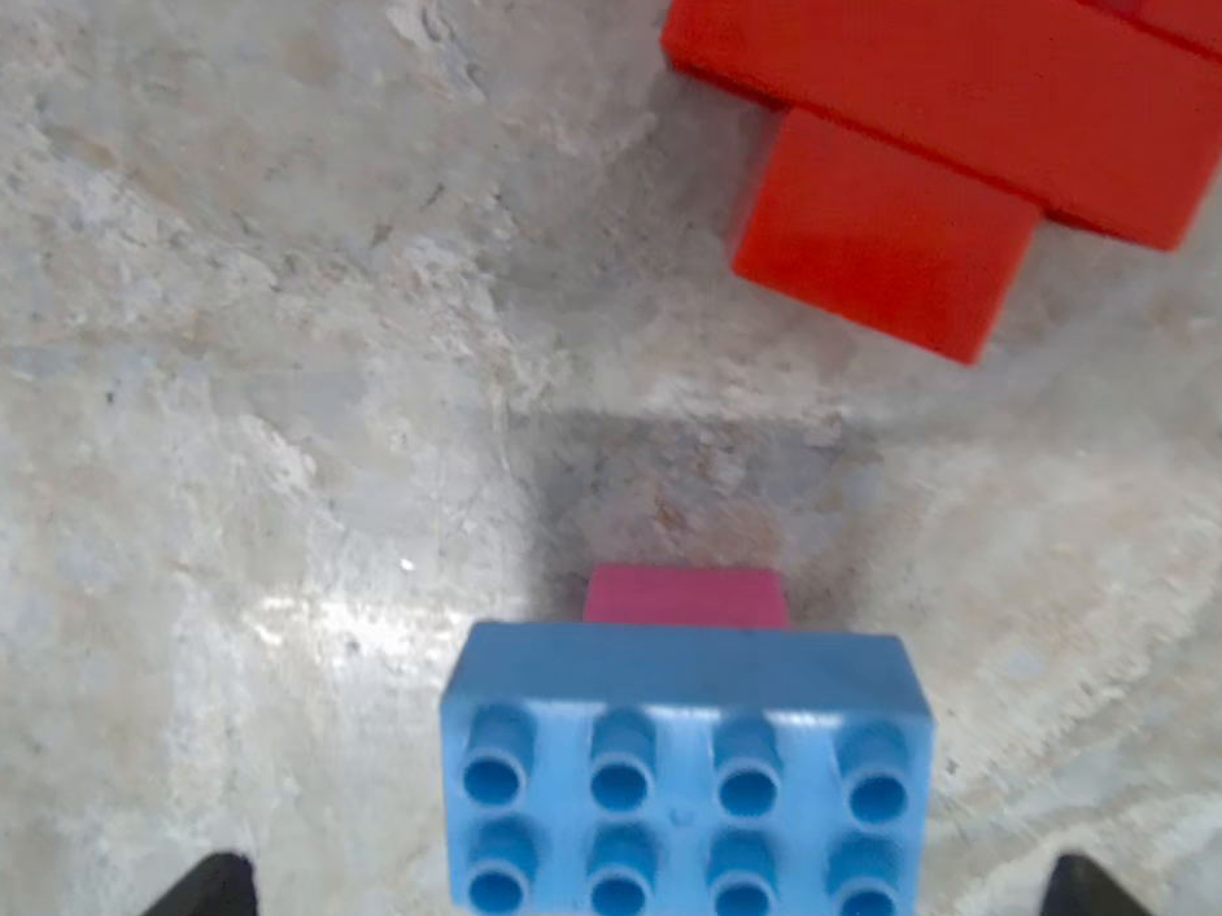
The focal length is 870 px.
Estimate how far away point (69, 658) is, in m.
0.157
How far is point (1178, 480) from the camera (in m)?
0.142
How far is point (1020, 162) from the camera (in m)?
0.100
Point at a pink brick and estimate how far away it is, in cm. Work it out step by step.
Position in the image: (686, 596)
Edges: (588, 593), (787, 601)
Span in the image = sqrt((787 - 588)^2 + (601 - 593)^2) = 199 px
Real span: about 3.2 cm
Distance from the camera = focal length * real span / span in the image = 870 * 3.2 / 199 = 14.0 cm
